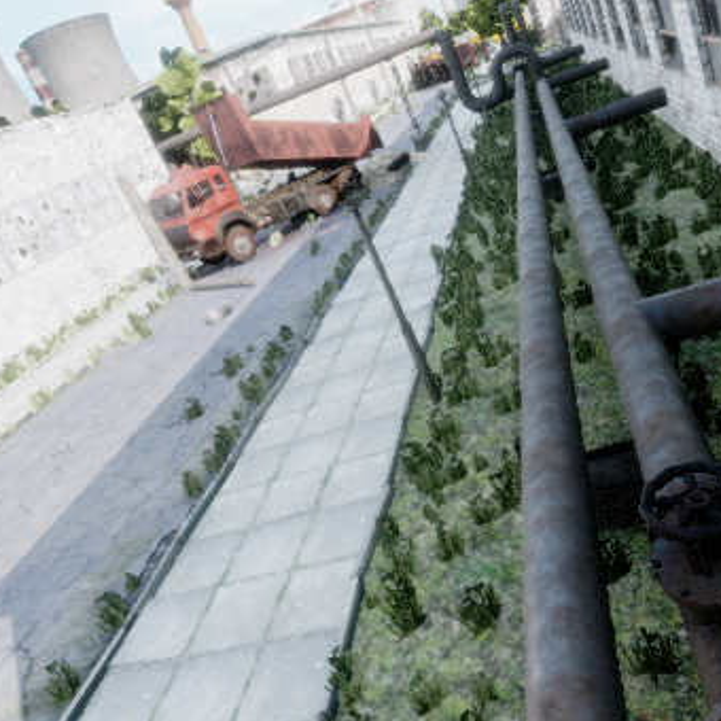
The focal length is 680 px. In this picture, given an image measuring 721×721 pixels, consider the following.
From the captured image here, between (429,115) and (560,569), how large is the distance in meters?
49.1

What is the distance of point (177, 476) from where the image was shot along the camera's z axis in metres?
11.9

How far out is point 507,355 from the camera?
1065 centimetres

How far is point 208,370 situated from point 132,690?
903 centimetres

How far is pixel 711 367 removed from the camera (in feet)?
26.5

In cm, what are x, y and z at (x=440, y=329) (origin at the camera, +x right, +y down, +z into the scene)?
(155, -62, 1269)

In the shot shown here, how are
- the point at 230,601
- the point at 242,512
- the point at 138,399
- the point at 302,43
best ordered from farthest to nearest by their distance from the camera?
the point at 302,43, the point at 138,399, the point at 242,512, the point at 230,601

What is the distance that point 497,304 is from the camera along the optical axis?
12.6m

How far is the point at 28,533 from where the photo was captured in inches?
490

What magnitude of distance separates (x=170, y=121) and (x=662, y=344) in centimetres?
3983

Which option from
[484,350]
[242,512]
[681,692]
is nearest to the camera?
[681,692]

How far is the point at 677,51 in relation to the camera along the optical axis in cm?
1741

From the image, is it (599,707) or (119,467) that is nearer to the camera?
(599,707)

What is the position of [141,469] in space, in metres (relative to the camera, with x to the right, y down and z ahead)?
(-3.84, 1.88, 12.82)

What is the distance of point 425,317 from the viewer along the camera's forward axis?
1358 cm

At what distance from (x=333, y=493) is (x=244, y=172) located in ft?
181

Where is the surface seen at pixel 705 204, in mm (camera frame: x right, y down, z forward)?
(6649, -3014, 12241)

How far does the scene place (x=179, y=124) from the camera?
1552 inches

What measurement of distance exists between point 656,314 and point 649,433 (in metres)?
2.32

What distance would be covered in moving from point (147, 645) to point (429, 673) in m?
3.64

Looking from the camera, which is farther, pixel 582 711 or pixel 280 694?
pixel 280 694

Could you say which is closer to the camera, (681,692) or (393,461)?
(681,692)

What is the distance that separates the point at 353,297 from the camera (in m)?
16.6
